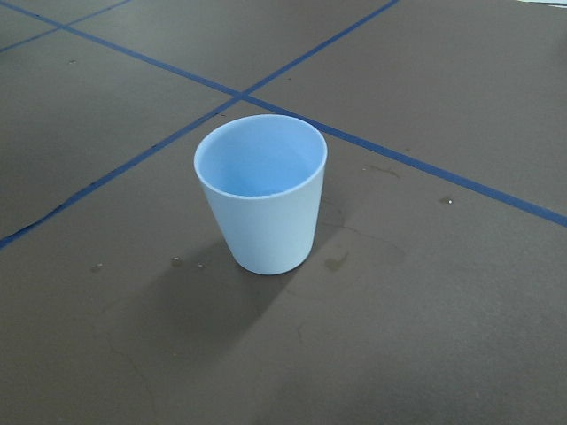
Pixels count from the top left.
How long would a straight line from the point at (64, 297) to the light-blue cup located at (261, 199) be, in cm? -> 16.2 centimeters.
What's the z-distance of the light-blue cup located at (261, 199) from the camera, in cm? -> 21.1 centimeters.
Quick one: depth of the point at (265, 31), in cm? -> 54.7 centimeters.
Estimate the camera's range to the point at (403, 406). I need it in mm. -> 211 millimeters.
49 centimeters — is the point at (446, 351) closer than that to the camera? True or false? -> True.
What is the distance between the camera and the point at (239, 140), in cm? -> 24.5 centimeters.
